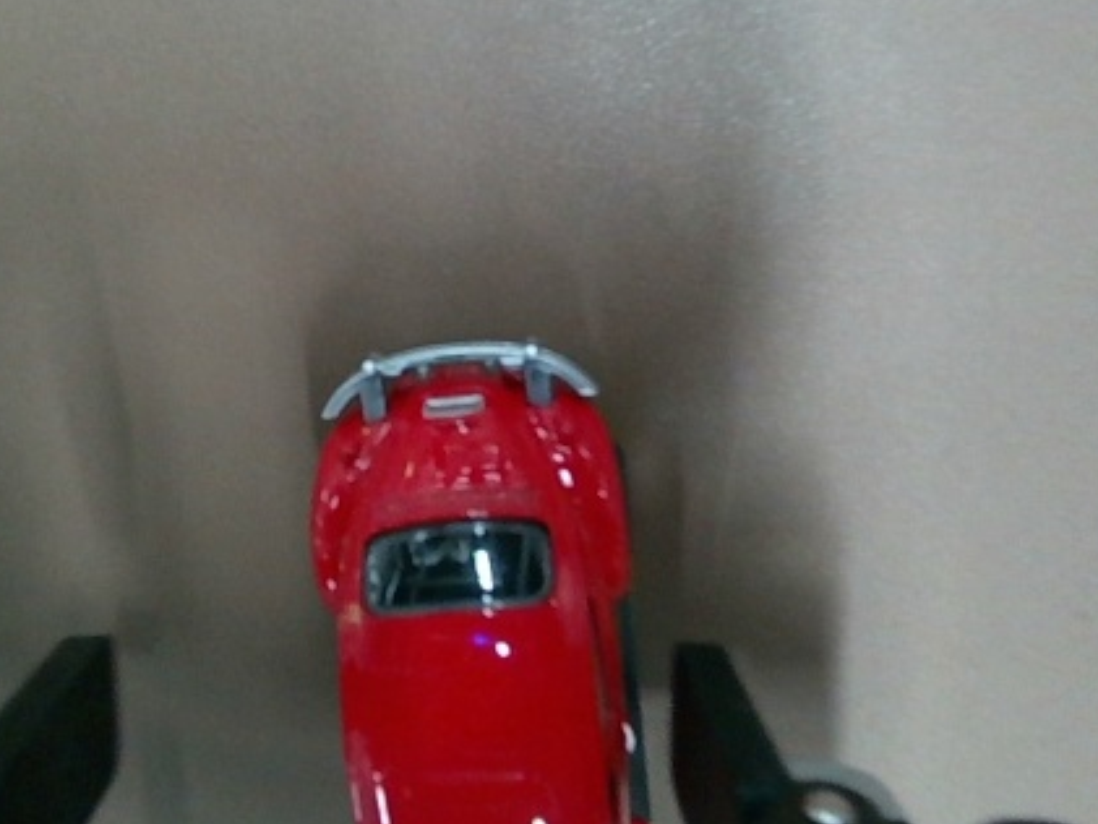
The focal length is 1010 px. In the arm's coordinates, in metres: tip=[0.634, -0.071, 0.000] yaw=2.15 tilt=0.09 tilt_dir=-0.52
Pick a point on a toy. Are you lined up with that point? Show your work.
Toy: at (478, 721)
Where the gripper would land: (404, 673)
Offset right in the picture ≈ 0.015 m
Offset up in the picture ≈ 0.015 m, after correcting for the viewing angle (in raw pixels, the point is below the landing spot)
Picture right, in the arm's axes = (cos(yaw), sin(yaw)) = (cos(2.15), sin(2.15)) = (-0.547, 0.837)
Picture up, in the arm's axes = (-sin(yaw), cos(yaw)) = (-0.837, -0.547)
Move = offset right × picture right + offset up × picture up = 0.015 × (-0.547, 0.837) + 0.015 × (-0.837, -0.547) = (-0.021, 0.004) m
New position = tip + move = (0.634, -0.071) + (-0.021, 0.004) = (0.613, -0.067) m
Length of the move = √((-0.021)² + 0.004²) = 0.021 m
Lined up (within 0.02 m)? 0.021 ≥ 0.02, so no
